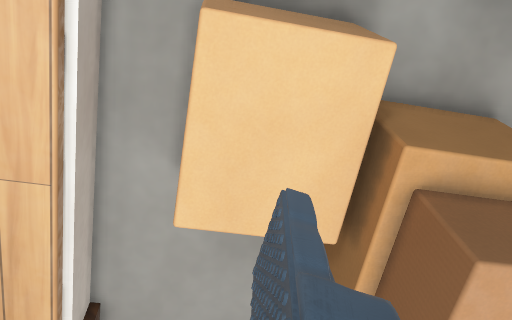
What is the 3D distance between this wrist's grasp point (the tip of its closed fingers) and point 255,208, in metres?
0.72

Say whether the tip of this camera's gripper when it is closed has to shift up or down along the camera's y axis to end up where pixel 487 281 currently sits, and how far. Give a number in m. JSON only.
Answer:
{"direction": "down", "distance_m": 0.147}

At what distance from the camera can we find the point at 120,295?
1240 millimetres

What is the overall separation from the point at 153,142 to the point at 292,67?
1.494 ft

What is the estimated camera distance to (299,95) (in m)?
0.77

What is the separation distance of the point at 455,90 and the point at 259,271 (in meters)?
1.07

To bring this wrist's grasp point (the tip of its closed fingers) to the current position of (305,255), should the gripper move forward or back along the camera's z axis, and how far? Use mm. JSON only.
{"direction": "back", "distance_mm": 45}

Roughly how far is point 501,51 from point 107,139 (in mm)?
959

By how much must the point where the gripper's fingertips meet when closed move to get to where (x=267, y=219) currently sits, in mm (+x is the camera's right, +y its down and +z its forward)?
(20, 96, 725)

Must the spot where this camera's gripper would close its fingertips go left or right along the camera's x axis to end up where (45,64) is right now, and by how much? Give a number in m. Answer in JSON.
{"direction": "left", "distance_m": 0.364}

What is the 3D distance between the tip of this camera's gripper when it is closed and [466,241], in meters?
0.59

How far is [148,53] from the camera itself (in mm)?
969

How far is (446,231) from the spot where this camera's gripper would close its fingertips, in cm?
61.3

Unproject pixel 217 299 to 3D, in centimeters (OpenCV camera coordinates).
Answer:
(-11.2, 40.7, 127.4)

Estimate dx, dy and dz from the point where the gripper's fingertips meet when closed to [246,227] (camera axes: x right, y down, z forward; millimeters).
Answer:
(-22, 112, 728)

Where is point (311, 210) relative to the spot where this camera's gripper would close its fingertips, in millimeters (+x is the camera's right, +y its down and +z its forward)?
(13, -8, -18)

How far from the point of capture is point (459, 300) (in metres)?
0.62

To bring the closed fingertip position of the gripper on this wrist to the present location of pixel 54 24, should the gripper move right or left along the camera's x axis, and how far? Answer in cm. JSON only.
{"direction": "left", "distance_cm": 33.8}

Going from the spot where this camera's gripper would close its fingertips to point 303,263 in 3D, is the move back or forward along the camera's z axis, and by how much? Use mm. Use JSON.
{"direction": "back", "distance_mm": 49}

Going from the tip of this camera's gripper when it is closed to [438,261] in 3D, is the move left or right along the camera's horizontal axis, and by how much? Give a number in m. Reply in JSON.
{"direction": "right", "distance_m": 0.283}
